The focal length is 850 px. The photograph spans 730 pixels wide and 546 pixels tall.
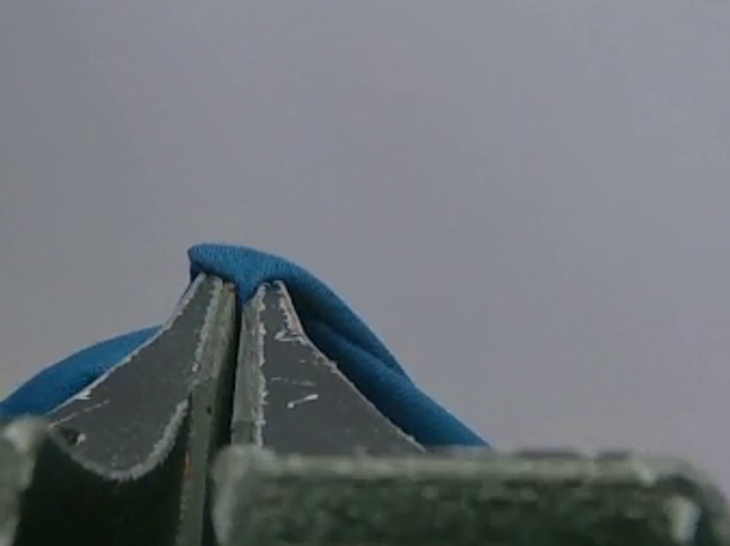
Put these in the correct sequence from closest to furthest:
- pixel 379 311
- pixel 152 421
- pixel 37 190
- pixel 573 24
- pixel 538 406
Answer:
1. pixel 152 421
2. pixel 573 24
3. pixel 37 190
4. pixel 379 311
5. pixel 538 406

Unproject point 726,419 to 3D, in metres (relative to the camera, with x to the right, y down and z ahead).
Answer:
(0.380, 0.152, 0.953)

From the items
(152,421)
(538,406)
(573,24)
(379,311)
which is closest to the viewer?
(152,421)

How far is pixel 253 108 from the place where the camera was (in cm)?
71.7

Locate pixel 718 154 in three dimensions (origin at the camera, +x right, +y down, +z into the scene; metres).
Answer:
(0.306, -0.105, 0.760)

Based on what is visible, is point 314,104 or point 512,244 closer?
point 314,104

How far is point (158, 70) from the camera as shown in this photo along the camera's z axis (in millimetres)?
693

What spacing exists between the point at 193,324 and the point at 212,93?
0.627m

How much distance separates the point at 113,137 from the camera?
72.7cm

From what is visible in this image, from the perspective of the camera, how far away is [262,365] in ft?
0.319

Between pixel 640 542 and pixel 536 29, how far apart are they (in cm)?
69.5

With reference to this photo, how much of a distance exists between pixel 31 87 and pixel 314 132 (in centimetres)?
24.9

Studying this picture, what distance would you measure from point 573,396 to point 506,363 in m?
0.086

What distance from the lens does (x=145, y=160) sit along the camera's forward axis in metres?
0.743

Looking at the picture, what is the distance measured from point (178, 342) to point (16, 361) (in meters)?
0.842

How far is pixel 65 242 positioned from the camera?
2.594ft

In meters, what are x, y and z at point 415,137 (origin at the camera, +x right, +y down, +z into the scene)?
(0.044, -0.119, 0.739)

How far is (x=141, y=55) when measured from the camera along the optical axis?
68.4 cm

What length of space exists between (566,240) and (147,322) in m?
0.416

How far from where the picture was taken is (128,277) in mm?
815

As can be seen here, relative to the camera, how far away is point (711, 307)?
2.831 feet

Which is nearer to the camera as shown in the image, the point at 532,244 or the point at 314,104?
the point at 314,104
